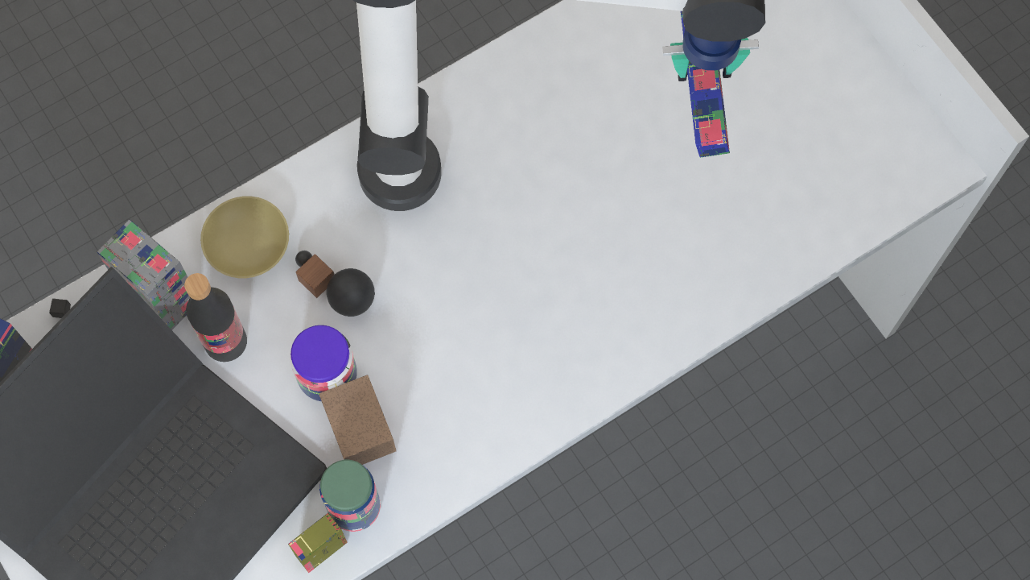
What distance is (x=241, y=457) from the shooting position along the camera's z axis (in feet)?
7.431

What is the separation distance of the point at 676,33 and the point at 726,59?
0.519 meters

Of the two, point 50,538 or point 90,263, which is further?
point 90,263

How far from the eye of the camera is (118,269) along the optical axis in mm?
2203

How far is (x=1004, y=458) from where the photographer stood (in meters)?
3.024

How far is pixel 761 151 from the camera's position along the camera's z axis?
95.88 inches

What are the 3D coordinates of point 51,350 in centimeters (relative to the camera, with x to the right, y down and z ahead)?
(-59.0, 7.7, 214.3)

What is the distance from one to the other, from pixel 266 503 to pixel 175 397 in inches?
7.76

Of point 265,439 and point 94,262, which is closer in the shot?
point 265,439

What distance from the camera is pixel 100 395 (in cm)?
221.4

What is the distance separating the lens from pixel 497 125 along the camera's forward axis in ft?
8.030

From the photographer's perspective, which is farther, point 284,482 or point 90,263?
point 90,263

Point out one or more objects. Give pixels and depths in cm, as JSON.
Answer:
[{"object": "laptop", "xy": [137, 453], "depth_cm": 226.7}]

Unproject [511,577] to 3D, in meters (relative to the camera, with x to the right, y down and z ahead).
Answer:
(-0.006, 0.504, 2.948)

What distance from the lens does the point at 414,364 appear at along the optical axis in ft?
7.624

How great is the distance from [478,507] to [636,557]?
0.958 feet

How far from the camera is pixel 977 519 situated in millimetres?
2986

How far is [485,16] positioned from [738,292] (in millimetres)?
1167
